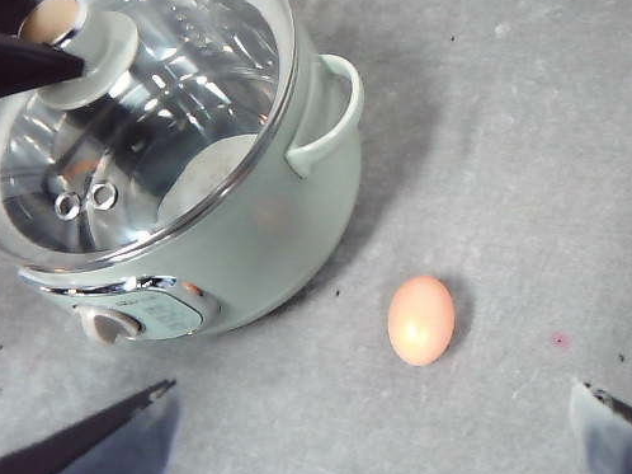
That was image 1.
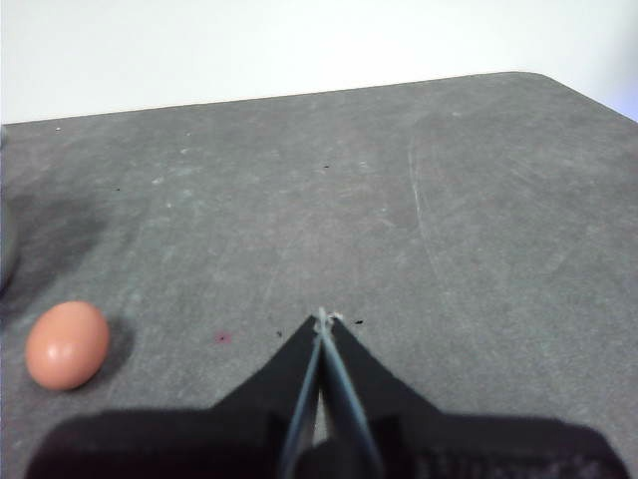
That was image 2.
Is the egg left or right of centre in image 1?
right
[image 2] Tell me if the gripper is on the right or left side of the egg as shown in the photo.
right
